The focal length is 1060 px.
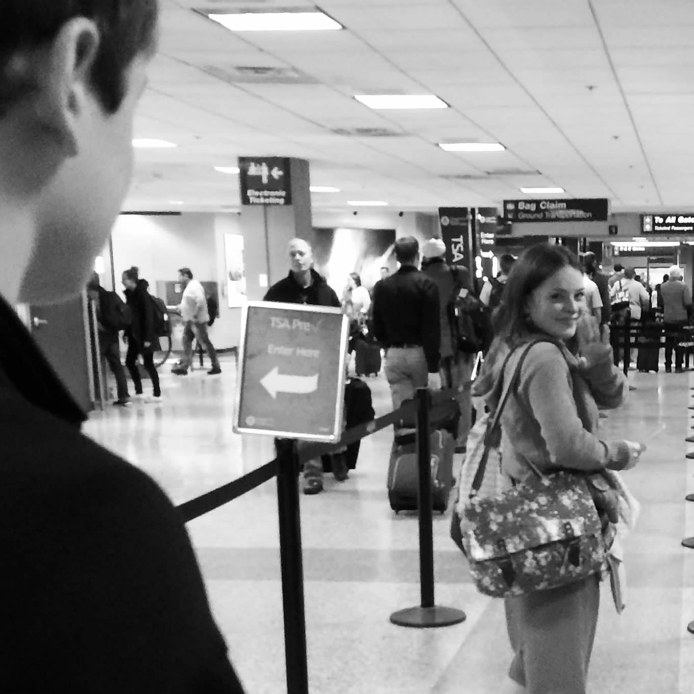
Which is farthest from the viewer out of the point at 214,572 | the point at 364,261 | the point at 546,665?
the point at 364,261

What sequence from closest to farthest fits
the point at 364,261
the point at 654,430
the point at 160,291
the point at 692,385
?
the point at 654,430
the point at 692,385
the point at 160,291
the point at 364,261

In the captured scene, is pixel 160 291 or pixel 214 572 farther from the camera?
pixel 160 291

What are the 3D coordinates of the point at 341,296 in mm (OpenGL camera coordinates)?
(-136, 1233, -25747)

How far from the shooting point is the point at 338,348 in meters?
4.37

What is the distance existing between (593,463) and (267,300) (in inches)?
201

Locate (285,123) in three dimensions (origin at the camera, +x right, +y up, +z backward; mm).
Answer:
(-717, 2598, -12283)

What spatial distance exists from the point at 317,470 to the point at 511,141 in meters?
7.78

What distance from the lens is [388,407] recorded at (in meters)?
11.6

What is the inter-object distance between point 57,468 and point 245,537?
19.2ft

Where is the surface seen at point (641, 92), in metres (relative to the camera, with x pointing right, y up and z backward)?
(2.80, 2.42, -9.97)

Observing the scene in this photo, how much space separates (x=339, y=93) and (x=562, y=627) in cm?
820

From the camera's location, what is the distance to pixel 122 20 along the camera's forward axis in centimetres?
58

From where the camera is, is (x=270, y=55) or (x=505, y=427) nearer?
(x=505, y=427)

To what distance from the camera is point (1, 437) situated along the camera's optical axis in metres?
0.47

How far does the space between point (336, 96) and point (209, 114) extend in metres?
1.80

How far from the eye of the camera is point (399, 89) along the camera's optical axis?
32.6 ft

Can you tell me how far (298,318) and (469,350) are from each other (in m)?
4.91

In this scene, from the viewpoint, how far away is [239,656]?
170 inches

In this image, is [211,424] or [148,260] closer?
[211,424]

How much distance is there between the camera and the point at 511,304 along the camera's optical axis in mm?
2891

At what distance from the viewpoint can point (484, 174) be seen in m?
18.9

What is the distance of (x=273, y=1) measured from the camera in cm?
664
